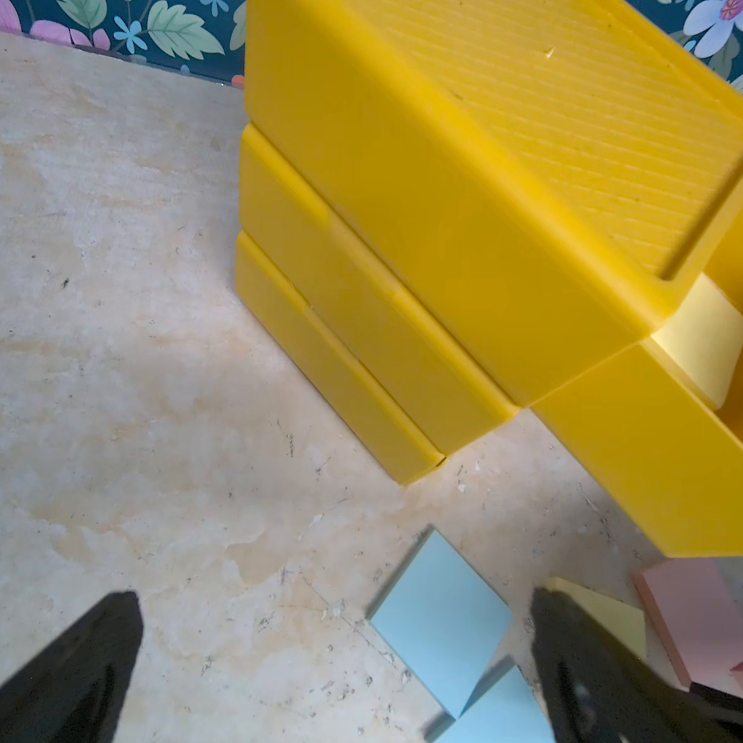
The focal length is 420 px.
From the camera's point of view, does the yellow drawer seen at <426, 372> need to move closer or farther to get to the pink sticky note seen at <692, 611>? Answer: Farther.
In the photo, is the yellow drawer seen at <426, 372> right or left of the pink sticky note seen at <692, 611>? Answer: Left.
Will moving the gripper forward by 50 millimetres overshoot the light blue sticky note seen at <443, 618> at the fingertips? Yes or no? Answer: No.
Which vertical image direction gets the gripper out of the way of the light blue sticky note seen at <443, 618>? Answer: Up.
